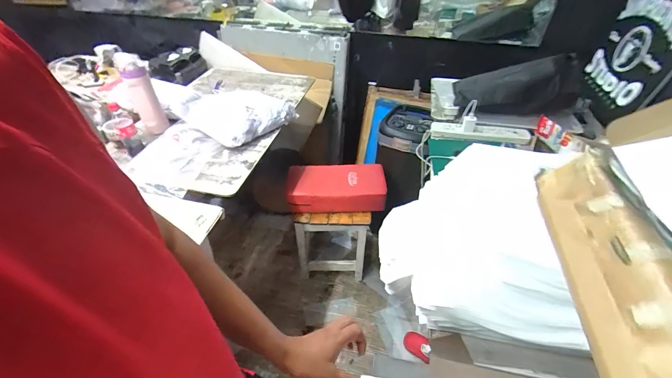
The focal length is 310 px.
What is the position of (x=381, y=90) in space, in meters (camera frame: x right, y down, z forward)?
(0.264, -0.569, 1.811)

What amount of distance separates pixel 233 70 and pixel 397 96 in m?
0.879

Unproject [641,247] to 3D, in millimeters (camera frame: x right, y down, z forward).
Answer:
(160, 31, 165)

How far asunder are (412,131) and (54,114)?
4.208 ft

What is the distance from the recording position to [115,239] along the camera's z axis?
201 millimetres

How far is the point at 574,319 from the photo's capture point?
52.8 cm

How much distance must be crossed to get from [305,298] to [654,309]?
1.411 m

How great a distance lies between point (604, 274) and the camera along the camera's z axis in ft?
0.558

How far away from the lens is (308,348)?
1.513ft

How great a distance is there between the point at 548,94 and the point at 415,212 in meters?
0.879

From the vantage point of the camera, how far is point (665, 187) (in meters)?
0.557

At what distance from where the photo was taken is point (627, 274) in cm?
16.2

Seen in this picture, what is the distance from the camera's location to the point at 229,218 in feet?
5.395

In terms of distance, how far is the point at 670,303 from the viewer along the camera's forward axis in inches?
5.65

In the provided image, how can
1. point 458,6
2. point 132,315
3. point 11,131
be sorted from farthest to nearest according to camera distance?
1. point 458,6
2. point 132,315
3. point 11,131

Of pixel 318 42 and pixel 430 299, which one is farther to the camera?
pixel 318 42

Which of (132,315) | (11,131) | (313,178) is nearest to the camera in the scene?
(11,131)

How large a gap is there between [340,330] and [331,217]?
2.649ft

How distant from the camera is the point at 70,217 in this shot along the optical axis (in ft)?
0.588

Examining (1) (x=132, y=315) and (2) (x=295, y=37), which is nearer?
(1) (x=132, y=315)

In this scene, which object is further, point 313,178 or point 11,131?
point 313,178

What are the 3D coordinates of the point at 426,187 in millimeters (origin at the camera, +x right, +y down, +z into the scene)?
(215, -3, 742)

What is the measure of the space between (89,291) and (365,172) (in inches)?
45.90
